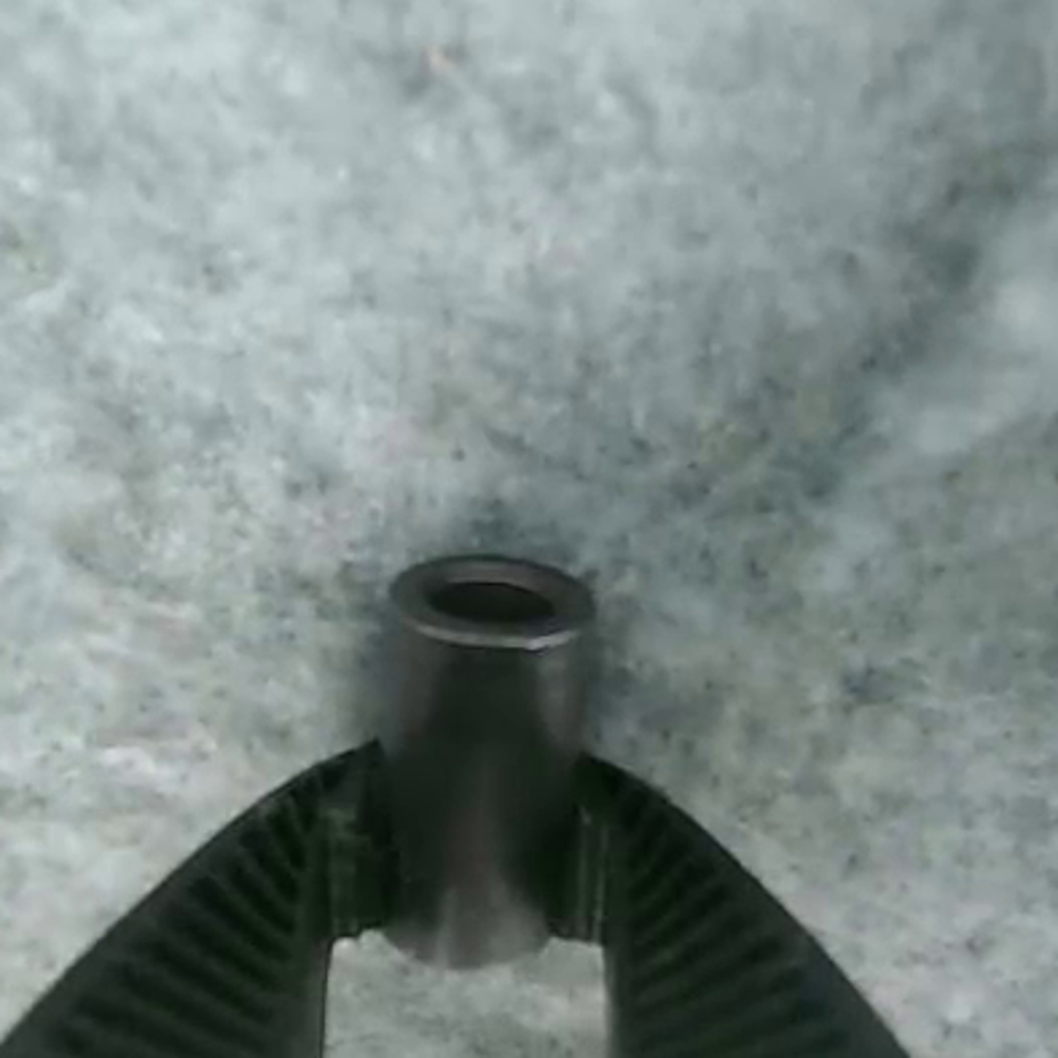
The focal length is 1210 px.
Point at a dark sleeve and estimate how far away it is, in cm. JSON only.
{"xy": [479, 729], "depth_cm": 10.2}
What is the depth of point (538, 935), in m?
0.115
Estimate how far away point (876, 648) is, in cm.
11.4
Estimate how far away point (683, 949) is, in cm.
9.7
